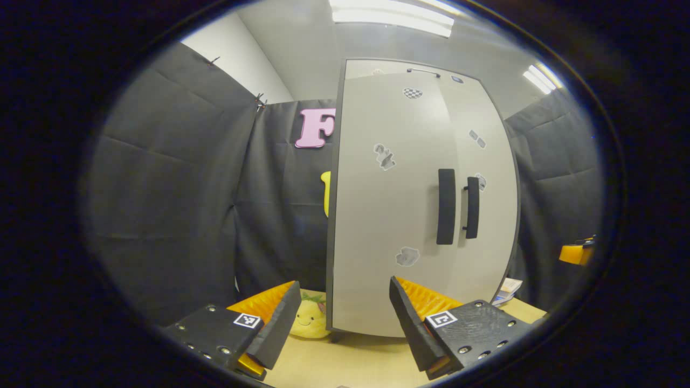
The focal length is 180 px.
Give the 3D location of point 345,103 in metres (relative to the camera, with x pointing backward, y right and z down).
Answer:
(-0.407, 0.003, -0.283)

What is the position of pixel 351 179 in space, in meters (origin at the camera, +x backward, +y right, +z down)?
(-0.382, 0.016, -0.041)

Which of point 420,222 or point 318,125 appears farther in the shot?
point 318,125

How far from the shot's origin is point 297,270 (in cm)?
86.4

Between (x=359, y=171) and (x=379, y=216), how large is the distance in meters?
0.123

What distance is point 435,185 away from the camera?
1.118 feet

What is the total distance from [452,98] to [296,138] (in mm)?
900

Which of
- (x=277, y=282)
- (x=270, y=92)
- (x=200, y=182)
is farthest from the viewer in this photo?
(x=270, y=92)

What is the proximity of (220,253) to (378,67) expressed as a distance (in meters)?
1.183

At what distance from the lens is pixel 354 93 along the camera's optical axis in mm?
405

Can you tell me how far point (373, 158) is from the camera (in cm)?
37.3

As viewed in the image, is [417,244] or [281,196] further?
[281,196]

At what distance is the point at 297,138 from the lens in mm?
1006

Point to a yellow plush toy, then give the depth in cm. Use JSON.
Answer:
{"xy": [310, 318], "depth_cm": 43.7}

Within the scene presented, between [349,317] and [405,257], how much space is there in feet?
0.808

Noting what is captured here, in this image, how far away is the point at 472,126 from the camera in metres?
0.357

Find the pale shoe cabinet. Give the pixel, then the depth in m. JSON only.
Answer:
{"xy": [399, 216], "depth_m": 0.348}

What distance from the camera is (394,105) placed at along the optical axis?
0.374 m

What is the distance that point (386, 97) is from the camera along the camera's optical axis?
382mm
